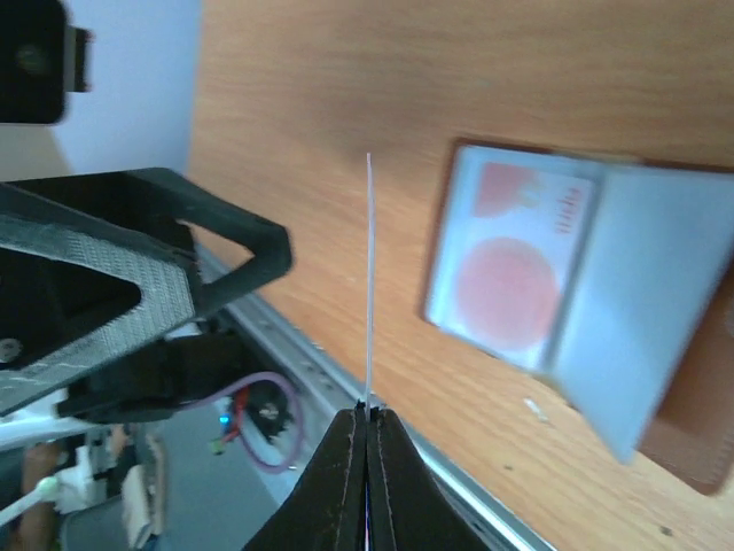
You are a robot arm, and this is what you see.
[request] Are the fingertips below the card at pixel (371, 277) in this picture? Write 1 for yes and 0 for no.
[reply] 1
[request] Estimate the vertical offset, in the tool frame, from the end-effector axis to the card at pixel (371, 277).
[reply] down: 6.0 centimetres
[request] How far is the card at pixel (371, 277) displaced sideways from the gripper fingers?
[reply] right: 0.2 centimetres
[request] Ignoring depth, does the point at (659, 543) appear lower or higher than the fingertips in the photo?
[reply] lower
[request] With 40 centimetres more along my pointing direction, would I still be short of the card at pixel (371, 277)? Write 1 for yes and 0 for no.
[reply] 0
